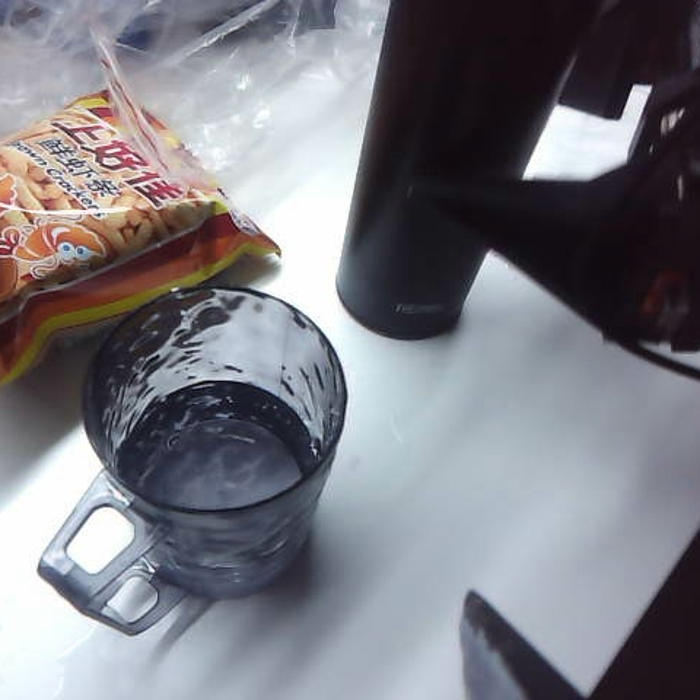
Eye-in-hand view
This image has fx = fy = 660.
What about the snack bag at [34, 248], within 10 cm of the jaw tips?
no
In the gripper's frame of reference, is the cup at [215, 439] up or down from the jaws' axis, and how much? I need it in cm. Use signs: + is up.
-8
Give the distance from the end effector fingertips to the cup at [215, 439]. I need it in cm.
18
